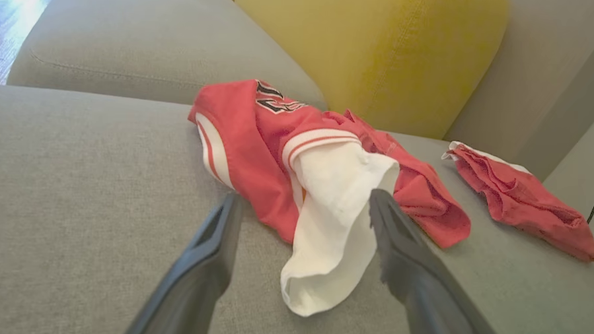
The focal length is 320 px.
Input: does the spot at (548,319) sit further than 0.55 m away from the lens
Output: no
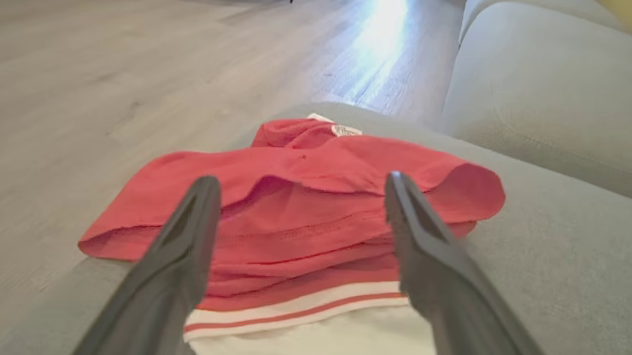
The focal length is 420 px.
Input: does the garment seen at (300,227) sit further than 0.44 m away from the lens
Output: no
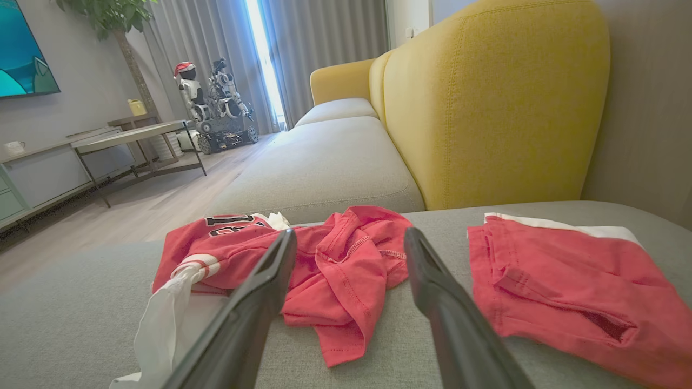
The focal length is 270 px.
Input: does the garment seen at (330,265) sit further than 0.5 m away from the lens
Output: no
